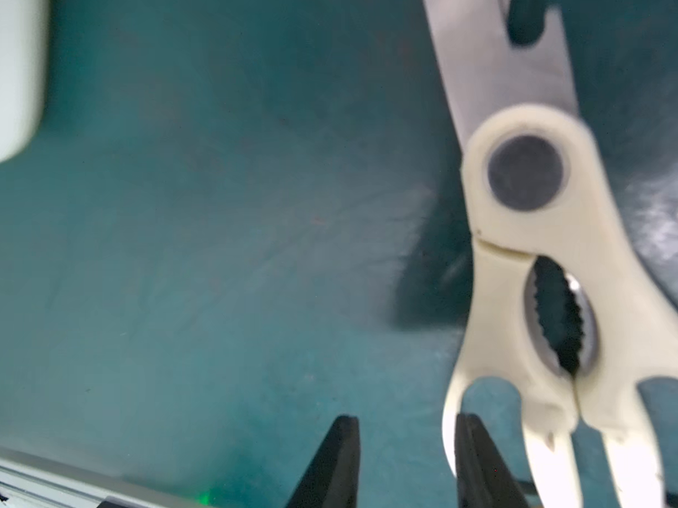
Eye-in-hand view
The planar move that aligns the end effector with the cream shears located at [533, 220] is 0.030 m to the right and 0.056 m up.
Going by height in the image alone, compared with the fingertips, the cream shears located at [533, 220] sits higher.
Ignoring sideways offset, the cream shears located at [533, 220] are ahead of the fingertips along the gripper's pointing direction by 0.009 m.
